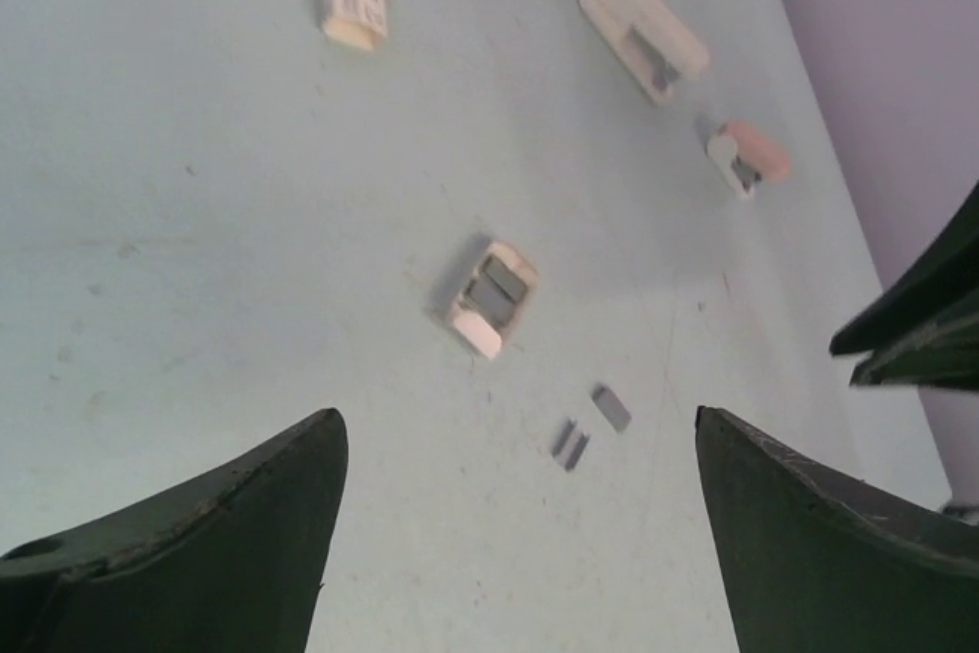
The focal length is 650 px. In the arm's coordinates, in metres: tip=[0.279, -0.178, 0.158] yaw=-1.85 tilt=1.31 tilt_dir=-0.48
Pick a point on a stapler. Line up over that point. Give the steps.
Stapler: at (658, 49)
Spot straight below the gripper: (288, 494)
Offset right in the image ≈ 0.221 m
Offset up in the image ≈ 0.343 m
Image right, in the arm's axes = (cos(yaw), sin(yaw)) = (cos(-1.85), sin(-1.85)) = (-0.276, -0.961)
Image up, in the arm's axes = (-sin(yaw), cos(yaw)) = (0.961, -0.276)
Move = offset right * image right + offset up * image up = 0.221 * (-0.276, -0.961) + 0.343 * (0.961, -0.276) = (0.269, -0.307) m
Target = tip + move = (0.279, -0.178) + (0.269, -0.307) = (0.548, -0.485) m
Distance to move = sqrt(0.269^2 + (-0.307)^2) = 0.408 m
Lined up before the move (within 0.02 m)? 0.408 >= 0.02, so no
